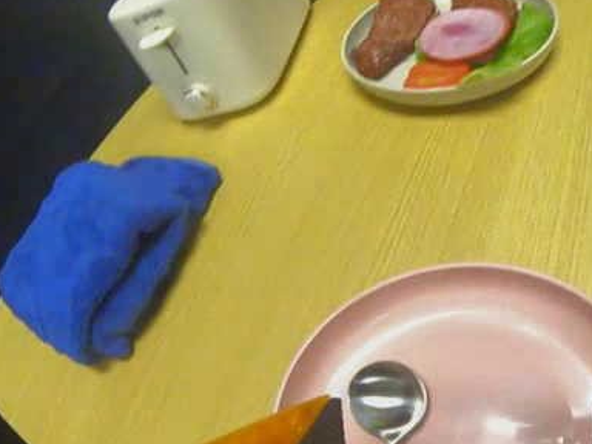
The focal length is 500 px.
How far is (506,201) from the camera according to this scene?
0.307 metres

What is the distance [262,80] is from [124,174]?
0.163 meters

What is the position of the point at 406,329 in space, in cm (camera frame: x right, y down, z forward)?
(5.9, 6.8, 27.0)

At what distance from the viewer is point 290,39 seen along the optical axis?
1.674 feet

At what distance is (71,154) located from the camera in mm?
980

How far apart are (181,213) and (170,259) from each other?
3.9cm

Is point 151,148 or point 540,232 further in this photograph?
point 151,148

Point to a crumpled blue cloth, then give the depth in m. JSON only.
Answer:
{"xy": [105, 252], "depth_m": 0.345}

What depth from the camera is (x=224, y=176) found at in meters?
0.444

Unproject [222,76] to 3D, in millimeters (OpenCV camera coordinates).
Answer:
(-73, -146, 439)

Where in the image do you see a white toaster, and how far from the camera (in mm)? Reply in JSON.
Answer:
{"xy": [216, 26], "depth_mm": 402}

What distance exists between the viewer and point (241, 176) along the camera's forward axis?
0.434 meters

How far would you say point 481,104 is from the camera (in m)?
0.371

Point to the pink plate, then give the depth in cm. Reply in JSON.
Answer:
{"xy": [538, 373], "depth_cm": 22.4}

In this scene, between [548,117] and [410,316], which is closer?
[410,316]

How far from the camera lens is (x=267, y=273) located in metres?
0.357

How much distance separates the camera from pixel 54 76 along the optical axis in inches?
34.53

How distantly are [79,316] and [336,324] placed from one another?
0.628 ft

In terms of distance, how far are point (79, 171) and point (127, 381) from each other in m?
0.197

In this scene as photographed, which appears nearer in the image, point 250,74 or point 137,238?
point 137,238
